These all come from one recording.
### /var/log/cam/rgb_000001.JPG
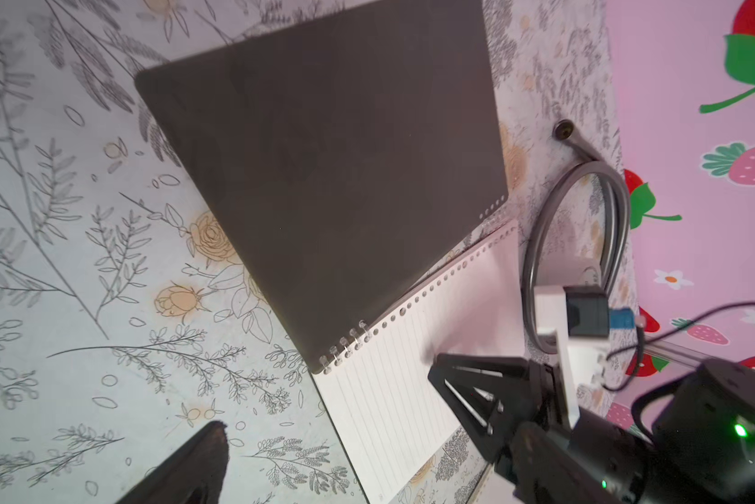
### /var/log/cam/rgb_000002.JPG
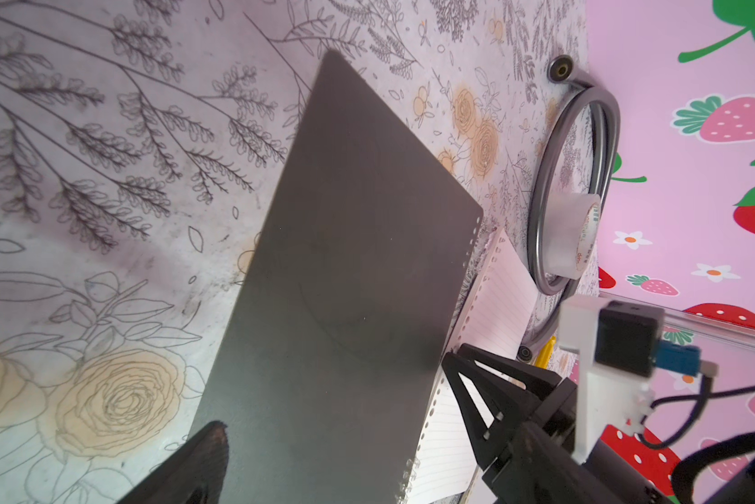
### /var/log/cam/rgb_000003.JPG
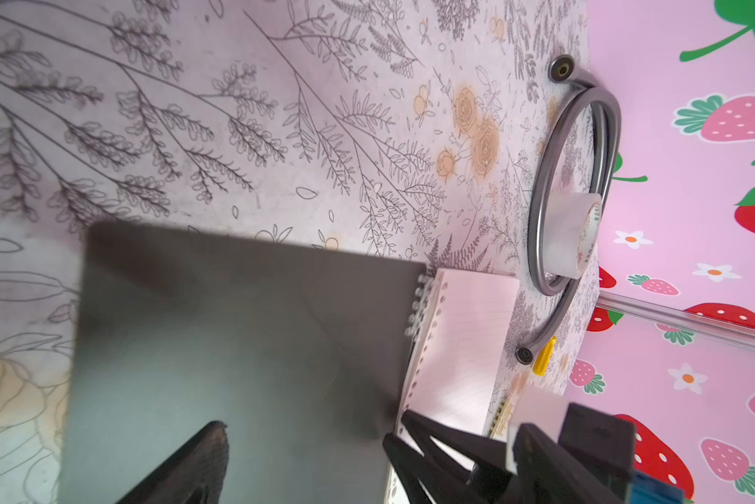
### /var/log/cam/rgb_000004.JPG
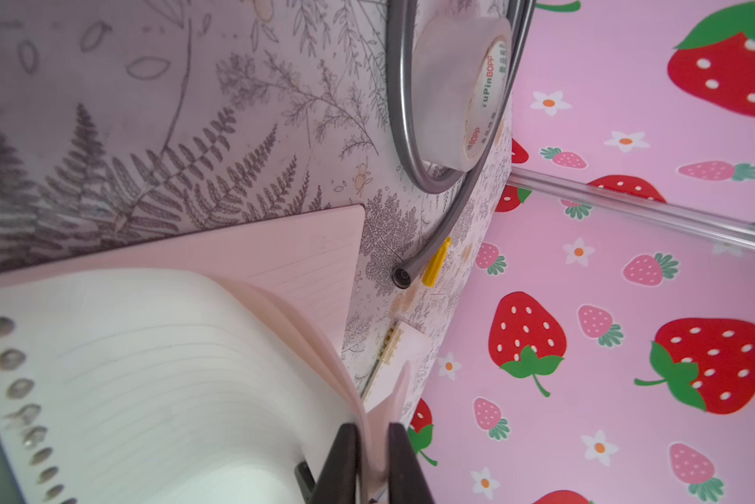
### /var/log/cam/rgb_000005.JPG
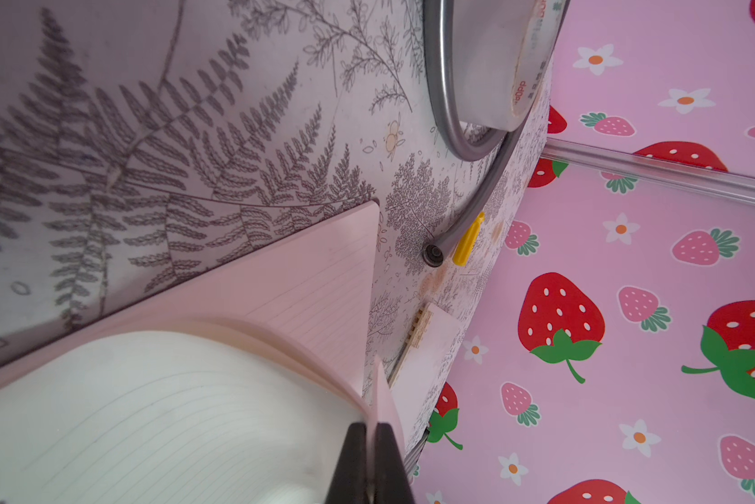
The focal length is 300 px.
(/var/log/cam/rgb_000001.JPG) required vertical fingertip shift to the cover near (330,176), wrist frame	0.04m up.
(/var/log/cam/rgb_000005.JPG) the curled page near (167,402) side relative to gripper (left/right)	Left.
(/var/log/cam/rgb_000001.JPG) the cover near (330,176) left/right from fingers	0.03m left.
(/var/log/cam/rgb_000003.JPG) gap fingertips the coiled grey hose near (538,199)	0.32m.
